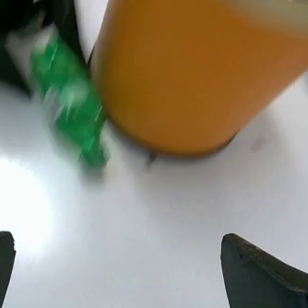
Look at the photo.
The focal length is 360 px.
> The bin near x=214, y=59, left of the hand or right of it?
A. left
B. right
B
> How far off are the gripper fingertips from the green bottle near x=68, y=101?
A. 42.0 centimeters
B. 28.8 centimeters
B
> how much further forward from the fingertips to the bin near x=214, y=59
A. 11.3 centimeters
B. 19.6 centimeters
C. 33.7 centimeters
B
